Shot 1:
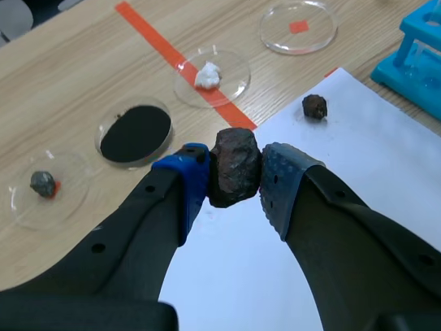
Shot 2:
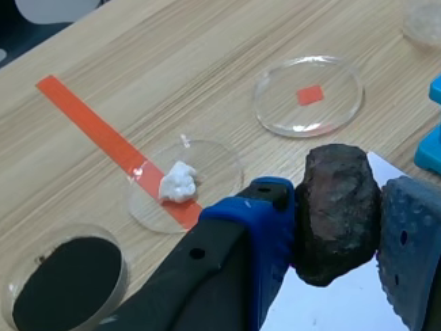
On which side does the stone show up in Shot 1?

Left

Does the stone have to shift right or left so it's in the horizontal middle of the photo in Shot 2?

Left

